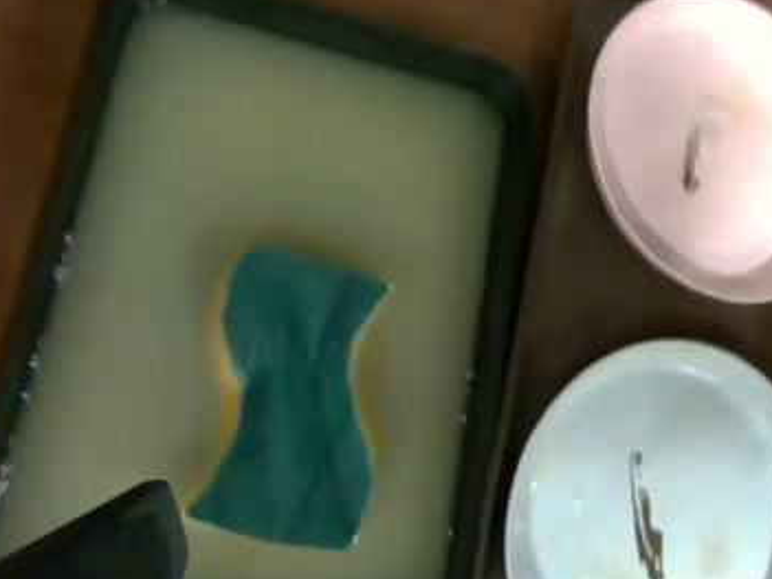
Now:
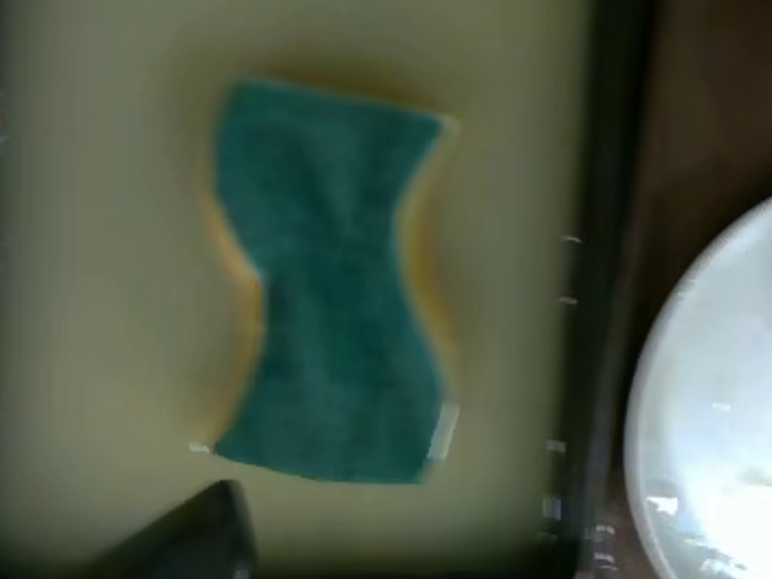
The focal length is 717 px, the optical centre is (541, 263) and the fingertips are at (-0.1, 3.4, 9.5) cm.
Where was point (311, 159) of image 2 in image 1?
[294, 301]
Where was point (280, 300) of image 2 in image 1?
[259, 399]
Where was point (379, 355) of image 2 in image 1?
[324, 448]
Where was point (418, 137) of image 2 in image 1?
[370, 293]
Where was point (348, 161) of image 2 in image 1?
[320, 305]
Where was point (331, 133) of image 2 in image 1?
[310, 284]
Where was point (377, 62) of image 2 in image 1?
[344, 243]
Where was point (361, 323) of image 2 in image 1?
[314, 423]
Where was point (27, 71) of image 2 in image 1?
[106, 225]
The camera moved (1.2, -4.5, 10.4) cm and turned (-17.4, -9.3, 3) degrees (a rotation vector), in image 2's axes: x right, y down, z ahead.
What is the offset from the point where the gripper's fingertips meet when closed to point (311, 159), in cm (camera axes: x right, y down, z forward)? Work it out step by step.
In image 1: (294, 301)
Lens distortion: small
With the camera's turn undone = (294, 301) rotated by (17.4, 9.3, -3) degrees = (411, 92)
Shift in x = 411 - 311 = 100 px
Pixels from centre = 411 - 541 = -130 px
Depth = (focal length · move right - pixels from centre · move ahead) / shift = (717 · 1.2 - (-130) · 10.4) / 100 = (860.4 - (-1352)) / 100 = 2212.4 / 100 = 22.1 cm
Right of the camera = (x - centre x) · depth / focal length = (311 - 541) · 22.1 / 717 = -7.1 cm
Down from the camera = (y - centre y) · depth / focal length = (159 - 263) · 22.1 / 717 = -3.2 cm
Offset = (right, down, depth) - fingertips = (-7.1, -3.2, 22.1) - (-0.1, 3.4, 9.5) = (-7.0, -6.6, 12.6) cm
Between the fingers? no
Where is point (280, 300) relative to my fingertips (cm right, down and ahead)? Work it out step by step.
In image 1: (259, 399)
Lens distortion: small
With the camera's turn undone = (259, 399) rotated by (17.4, 9.3, -3) degrees = (391, 188)
Shift in y = 188 - 300 = -112 px
Pixels from centre = 188 - 263 = -75 px
Depth = (focal length · move down - pixels from centre · move ahead) / shift = (717 · (-4.5) - (-75) · 10.4) / (-112) = (-3226.5 - (-780)) / (-112) = -2446.5 / (-112) = 21.8 cm
Right of the camera = (x - centre x) · depth / focal length = (280 - 541) · 21.8 / 717 = -7.9 cm
Down from the camera = (y - centre y) · depth / focal length = (300 - 263) · 21.8 / 717 = 1.1 cm
Offset = (right, down, depth) - fingertips = (-7.9, 1.1, 21.8) - (-0.1, 3.4, 9.5) = (-7.8, -2.3, 12.3) cm
Between the fingers? no
